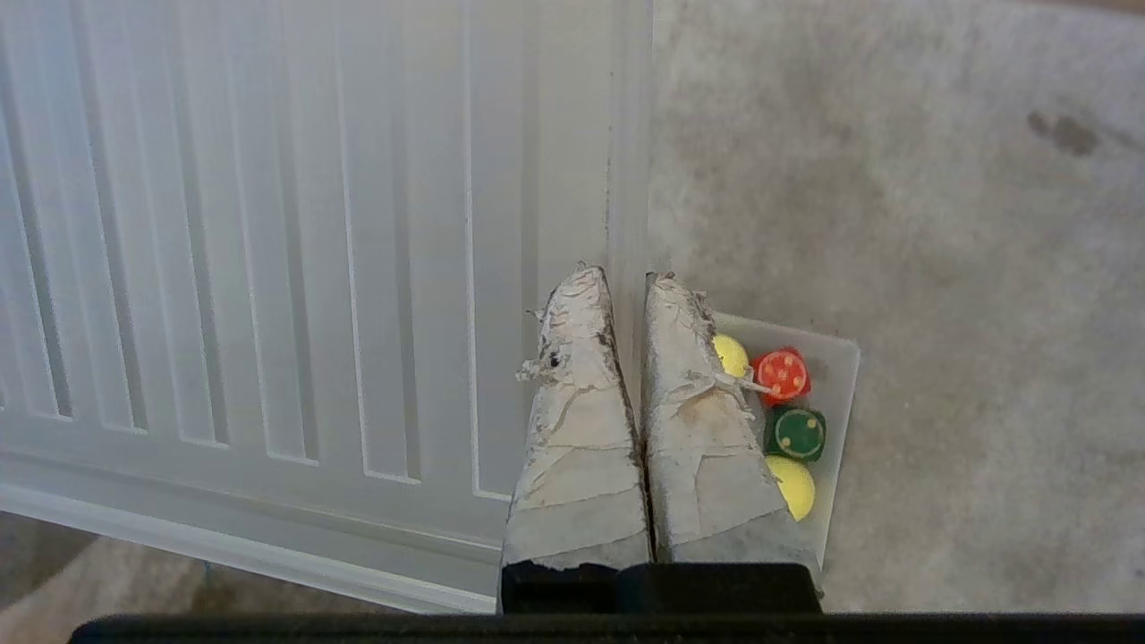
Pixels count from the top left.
Sliding the box at (845, 358) straight sideways out of the frame, which way is the longer trip, left or right? Answer in JSON. -> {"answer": "left"}
Which side of the box at (845, 358) would you tap to send it away from the middle of the picture, left or right? Answer in JSON. -> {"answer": "left"}
